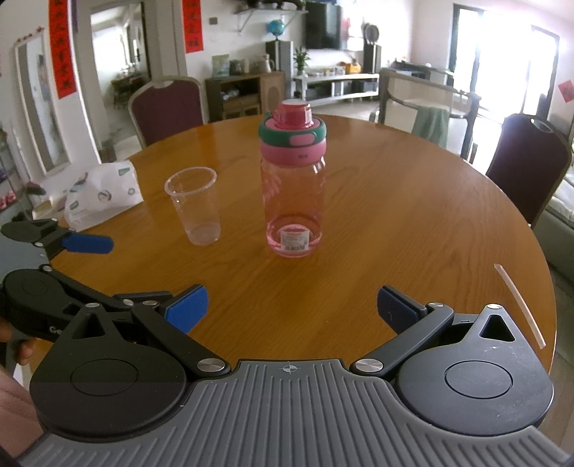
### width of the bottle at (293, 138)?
65mm

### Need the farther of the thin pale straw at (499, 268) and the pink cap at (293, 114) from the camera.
the thin pale straw

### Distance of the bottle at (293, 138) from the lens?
225mm

